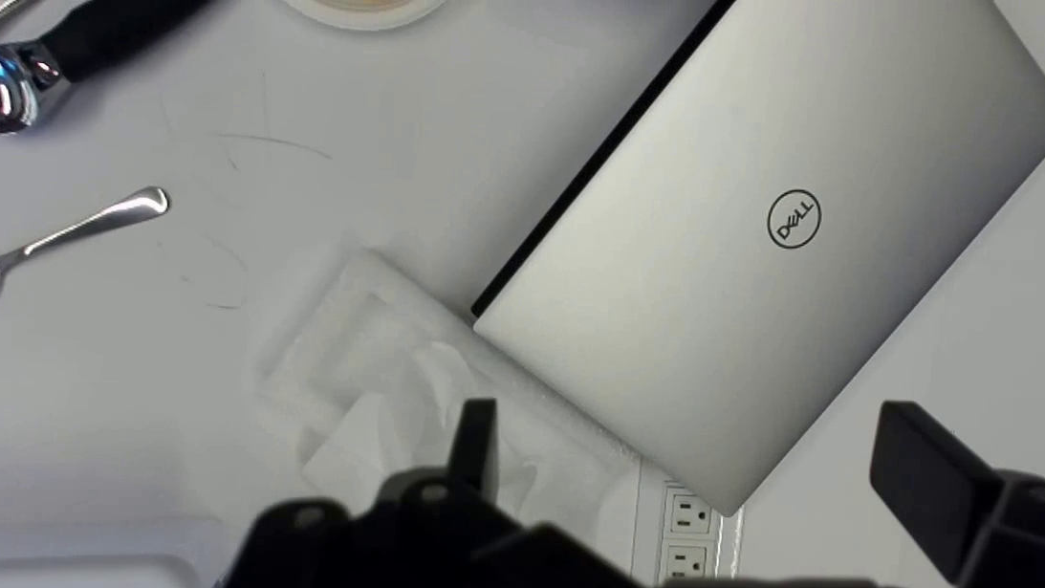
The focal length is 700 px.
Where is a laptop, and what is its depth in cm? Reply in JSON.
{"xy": [838, 130], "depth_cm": 41.8}
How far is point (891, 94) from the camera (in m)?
0.42
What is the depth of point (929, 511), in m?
0.14
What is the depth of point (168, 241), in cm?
44.6
